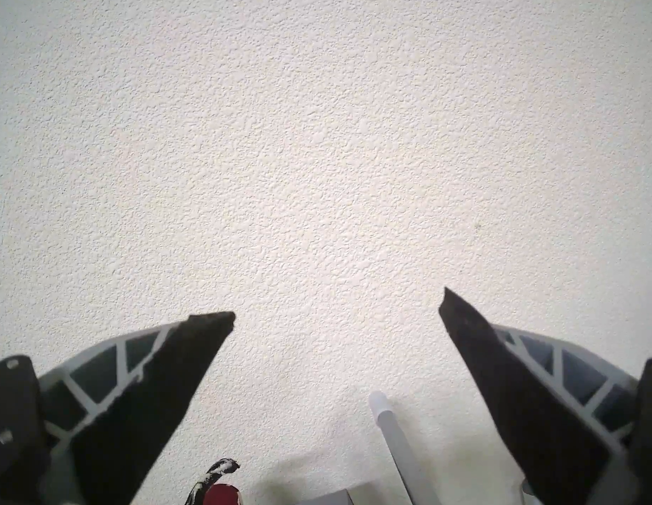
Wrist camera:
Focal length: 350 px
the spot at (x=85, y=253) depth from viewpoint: 272 millimeters
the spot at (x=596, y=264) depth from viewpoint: 332 millimeters
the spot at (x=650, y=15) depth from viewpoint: 286 millimeters
